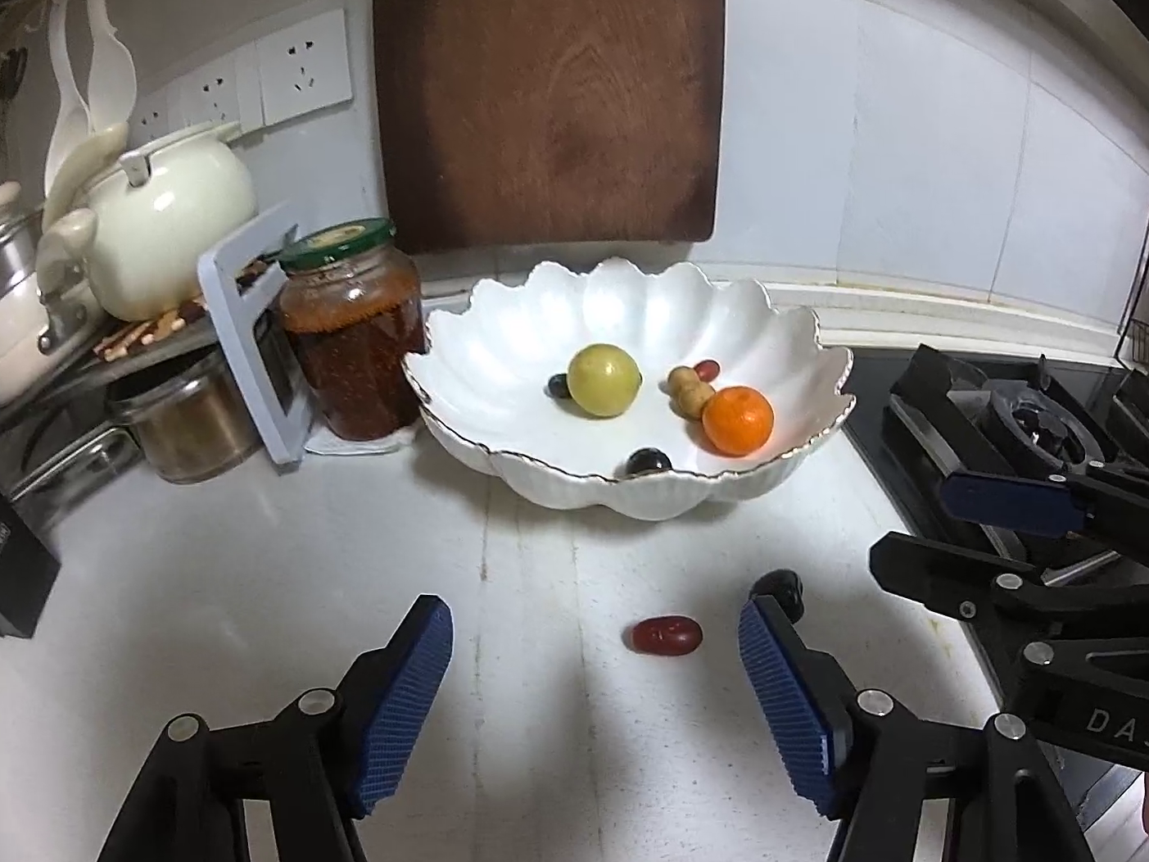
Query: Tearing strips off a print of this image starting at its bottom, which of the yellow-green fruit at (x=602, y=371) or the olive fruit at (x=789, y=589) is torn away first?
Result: The olive fruit
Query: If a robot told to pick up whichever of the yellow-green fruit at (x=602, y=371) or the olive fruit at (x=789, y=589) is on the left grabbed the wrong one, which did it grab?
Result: The olive fruit
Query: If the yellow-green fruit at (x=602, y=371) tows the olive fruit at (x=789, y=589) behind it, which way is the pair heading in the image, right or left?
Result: Left
